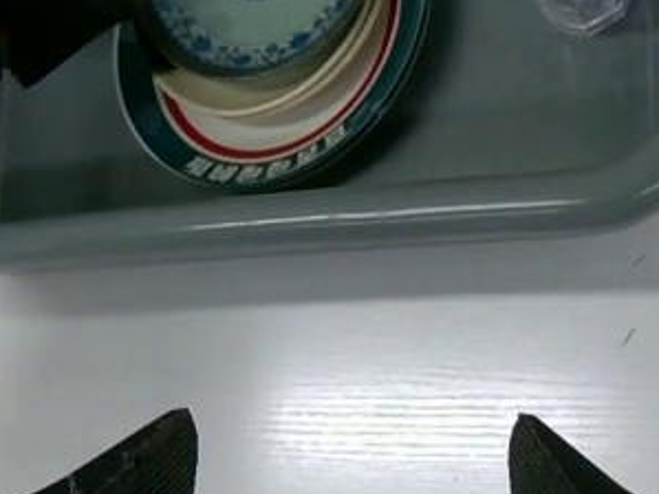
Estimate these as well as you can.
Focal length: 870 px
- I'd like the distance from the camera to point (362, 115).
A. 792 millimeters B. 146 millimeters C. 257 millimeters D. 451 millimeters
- D
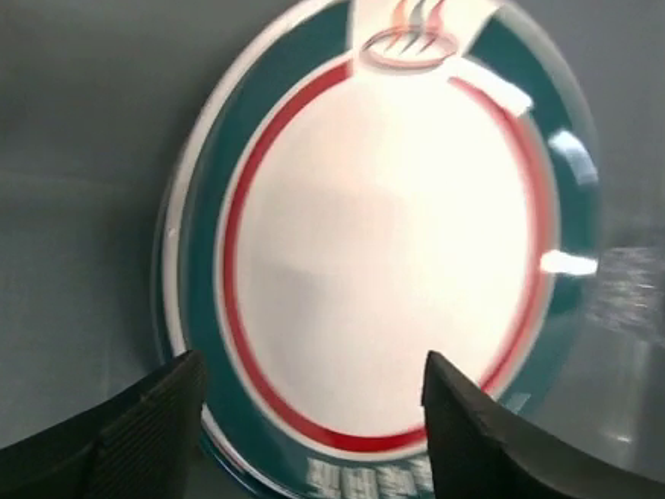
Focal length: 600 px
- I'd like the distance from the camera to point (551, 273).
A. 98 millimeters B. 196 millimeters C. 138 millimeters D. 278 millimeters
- D
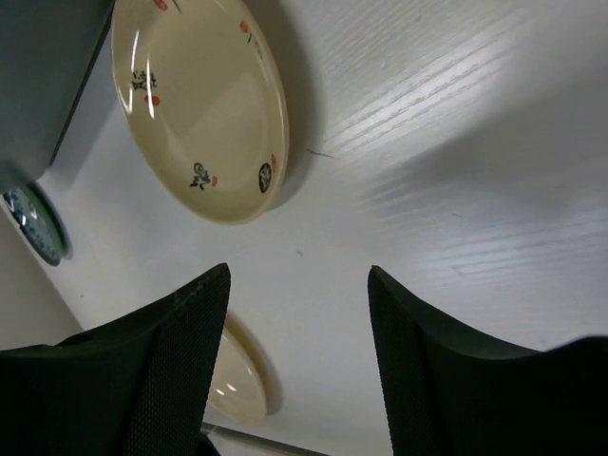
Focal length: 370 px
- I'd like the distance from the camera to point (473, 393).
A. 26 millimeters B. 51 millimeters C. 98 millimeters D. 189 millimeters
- B
